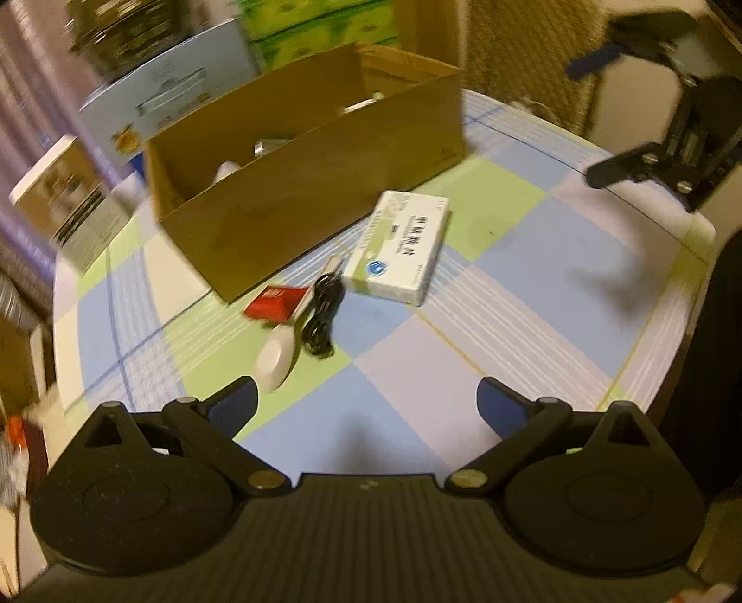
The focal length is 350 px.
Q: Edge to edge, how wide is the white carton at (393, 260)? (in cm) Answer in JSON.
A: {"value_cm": 7.4}
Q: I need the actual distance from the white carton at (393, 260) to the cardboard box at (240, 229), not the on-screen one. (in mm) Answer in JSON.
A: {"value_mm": 141}
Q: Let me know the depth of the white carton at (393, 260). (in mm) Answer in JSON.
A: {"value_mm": 310}
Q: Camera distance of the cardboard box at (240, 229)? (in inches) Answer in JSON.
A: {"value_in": 11.5}
